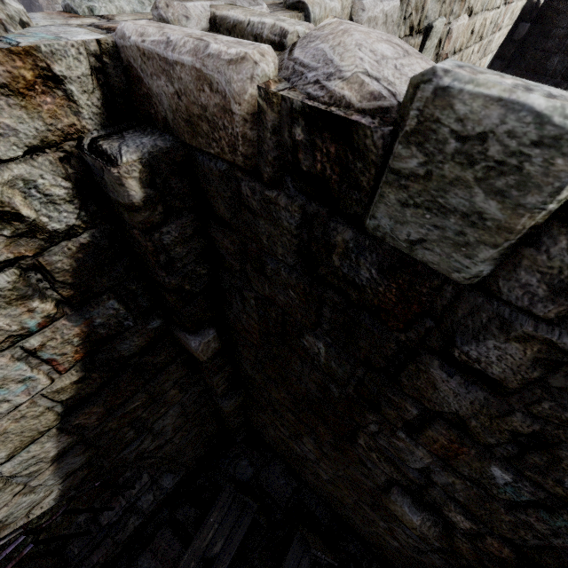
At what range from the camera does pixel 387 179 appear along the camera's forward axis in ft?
2.63

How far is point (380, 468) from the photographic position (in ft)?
7.76

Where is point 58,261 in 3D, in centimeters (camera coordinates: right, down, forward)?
(-114, -11, 143)

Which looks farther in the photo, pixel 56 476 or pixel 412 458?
pixel 56 476

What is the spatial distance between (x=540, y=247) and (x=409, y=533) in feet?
11.1

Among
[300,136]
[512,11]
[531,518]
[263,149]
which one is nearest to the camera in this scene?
[300,136]

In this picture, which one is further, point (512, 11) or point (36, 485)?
point (512, 11)

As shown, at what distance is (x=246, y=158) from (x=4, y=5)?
111cm

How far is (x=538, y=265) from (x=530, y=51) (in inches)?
382

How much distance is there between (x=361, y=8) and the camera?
7.00 ft

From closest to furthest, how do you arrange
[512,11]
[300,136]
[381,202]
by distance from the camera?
[381,202]
[300,136]
[512,11]

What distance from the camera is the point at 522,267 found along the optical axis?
76cm

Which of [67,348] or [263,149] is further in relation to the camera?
[67,348]

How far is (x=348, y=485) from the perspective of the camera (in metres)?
3.25

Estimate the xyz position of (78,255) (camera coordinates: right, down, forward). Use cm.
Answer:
(-108, -15, 150)

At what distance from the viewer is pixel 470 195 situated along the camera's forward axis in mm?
695

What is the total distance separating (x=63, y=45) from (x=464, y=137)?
1.40m

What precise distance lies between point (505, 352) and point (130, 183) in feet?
5.17

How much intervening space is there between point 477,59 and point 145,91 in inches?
278

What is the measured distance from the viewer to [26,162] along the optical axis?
44.9 inches

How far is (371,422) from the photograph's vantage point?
6.47 feet

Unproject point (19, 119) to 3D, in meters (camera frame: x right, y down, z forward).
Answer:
(-0.99, -0.62, 1.06)

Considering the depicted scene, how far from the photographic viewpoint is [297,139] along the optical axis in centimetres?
95
